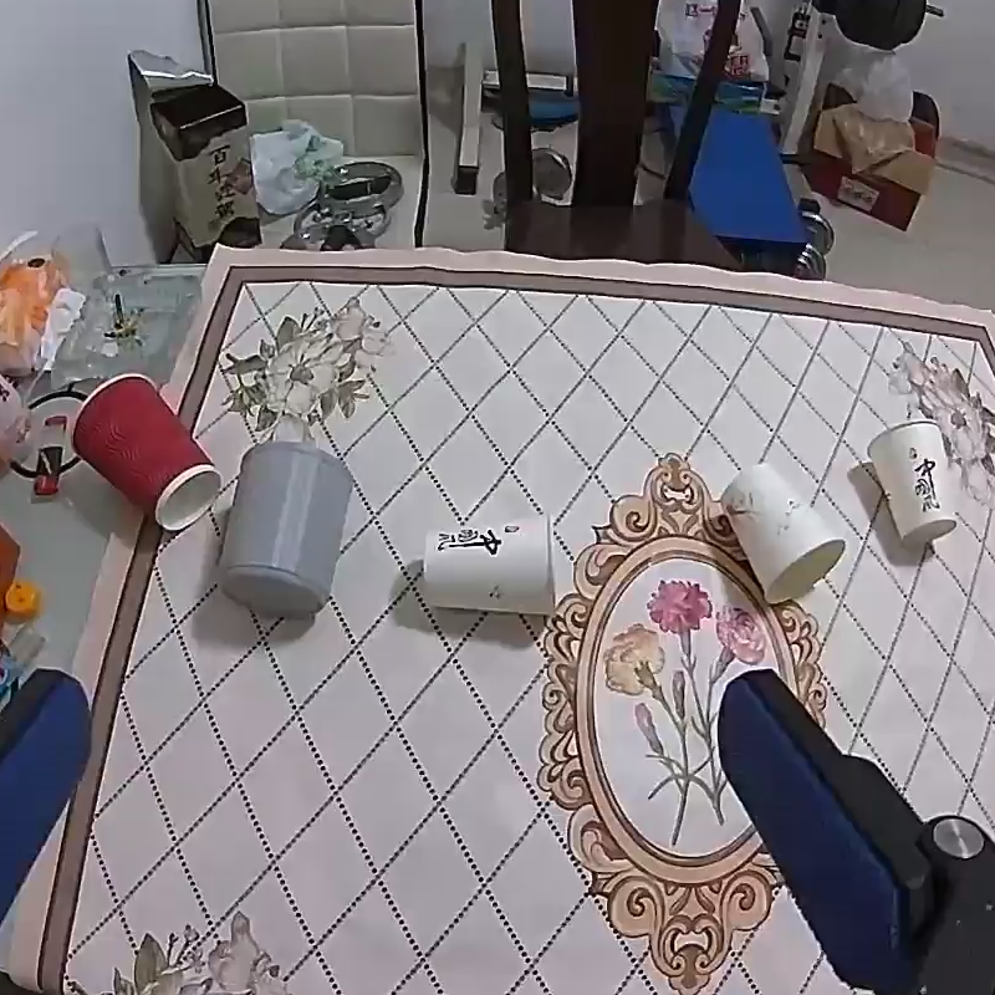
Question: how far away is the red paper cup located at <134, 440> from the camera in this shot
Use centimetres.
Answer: 55.3 cm

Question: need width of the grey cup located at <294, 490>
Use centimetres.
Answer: 7.8 cm

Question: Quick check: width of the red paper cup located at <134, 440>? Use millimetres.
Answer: 71 mm

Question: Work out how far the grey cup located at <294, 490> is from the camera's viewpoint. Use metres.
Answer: 0.515 m

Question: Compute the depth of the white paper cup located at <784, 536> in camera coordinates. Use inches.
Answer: 19.1 in

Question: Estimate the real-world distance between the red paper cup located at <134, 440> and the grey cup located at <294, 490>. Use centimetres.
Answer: 13.7 cm

